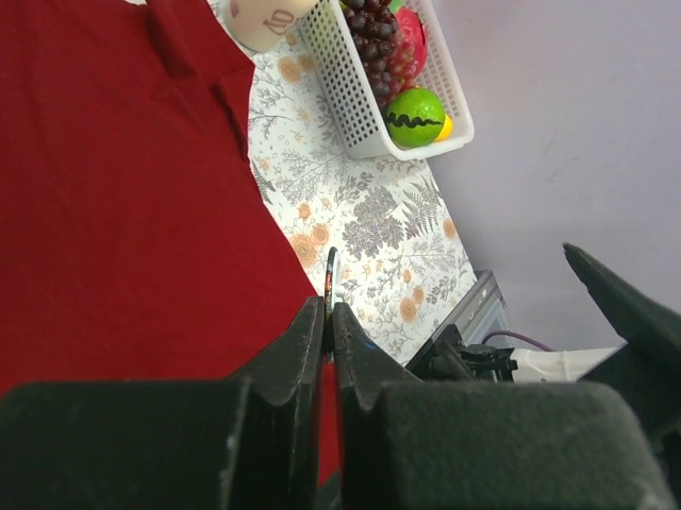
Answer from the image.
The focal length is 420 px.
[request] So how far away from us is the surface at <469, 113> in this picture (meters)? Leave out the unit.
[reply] 0.715
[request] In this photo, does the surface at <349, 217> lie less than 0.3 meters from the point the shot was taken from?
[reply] no
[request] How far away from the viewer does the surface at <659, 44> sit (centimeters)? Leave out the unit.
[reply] 56.4
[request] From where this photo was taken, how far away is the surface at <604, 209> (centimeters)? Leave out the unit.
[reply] 68.6
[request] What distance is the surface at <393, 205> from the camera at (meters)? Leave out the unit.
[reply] 0.698
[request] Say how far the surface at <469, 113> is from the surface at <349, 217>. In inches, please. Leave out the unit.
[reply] 11.8
